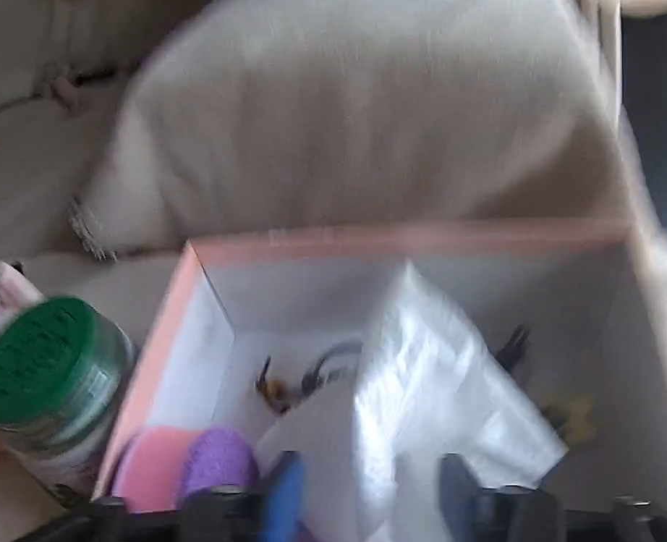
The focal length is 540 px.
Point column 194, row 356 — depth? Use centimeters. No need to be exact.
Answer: 24
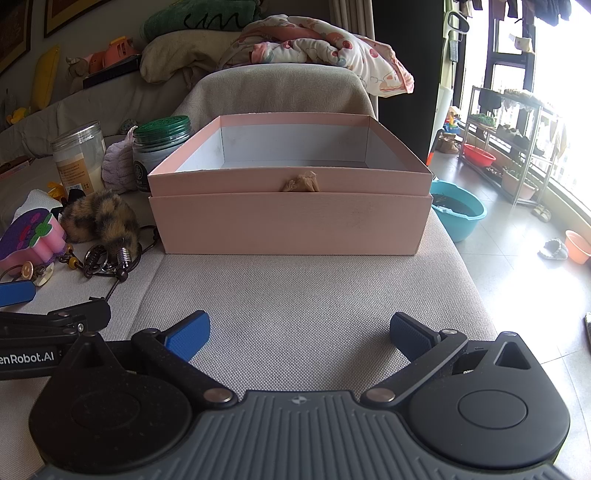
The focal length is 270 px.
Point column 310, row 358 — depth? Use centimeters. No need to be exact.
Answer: 14
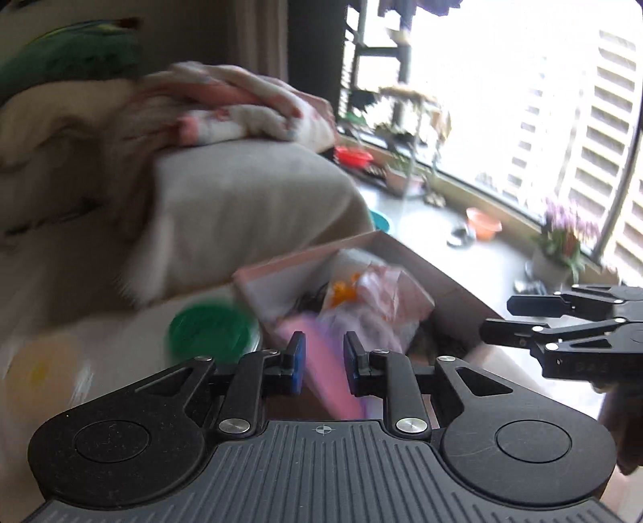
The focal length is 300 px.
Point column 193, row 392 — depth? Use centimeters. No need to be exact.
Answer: 7
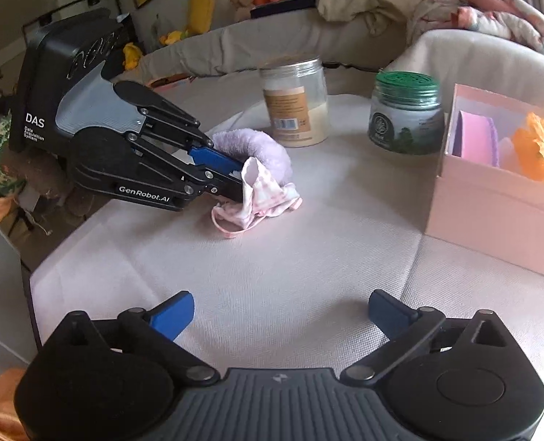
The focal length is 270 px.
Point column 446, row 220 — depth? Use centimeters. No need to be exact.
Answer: 15
